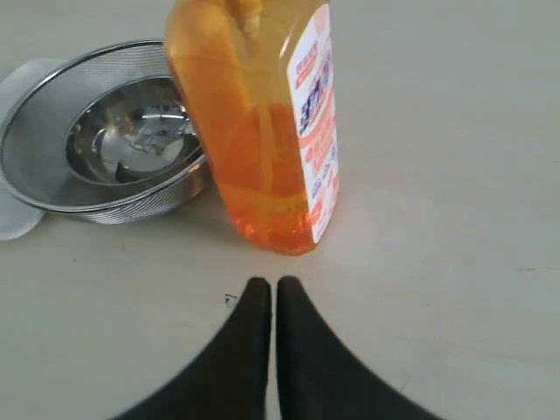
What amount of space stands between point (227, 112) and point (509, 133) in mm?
289

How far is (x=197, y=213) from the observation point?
0.406m

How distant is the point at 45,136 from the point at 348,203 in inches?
11.79

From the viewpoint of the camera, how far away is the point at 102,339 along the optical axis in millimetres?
345

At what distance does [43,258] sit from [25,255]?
0.064 ft

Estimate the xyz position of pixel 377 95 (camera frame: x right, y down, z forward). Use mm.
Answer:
(106, -104, 465)

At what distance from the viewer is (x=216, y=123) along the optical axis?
0.886ft

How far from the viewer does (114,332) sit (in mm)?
347

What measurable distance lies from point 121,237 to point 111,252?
0.052 feet

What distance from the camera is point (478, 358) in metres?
0.297

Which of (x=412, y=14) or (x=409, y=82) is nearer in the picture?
(x=409, y=82)

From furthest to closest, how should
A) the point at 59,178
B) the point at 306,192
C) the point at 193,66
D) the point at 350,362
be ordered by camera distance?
the point at 59,178
the point at 306,192
the point at 193,66
the point at 350,362

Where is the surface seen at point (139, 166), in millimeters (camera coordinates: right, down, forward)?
(-128, -24, 398)

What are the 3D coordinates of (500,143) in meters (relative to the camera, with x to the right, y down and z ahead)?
(0.205, -0.045, 0.403)

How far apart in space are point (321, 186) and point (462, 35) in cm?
30.9

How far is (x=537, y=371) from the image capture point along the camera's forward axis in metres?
0.287

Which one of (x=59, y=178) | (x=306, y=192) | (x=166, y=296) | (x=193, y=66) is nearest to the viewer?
(x=193, y=66)

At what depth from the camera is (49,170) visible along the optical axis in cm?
40.8

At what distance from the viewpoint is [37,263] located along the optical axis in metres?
0.397

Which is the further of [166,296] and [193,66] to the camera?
[166,296]

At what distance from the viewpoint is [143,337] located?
0.341 meters

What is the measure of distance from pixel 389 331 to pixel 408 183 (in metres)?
0.138

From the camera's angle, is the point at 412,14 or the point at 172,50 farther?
the point at 412,14
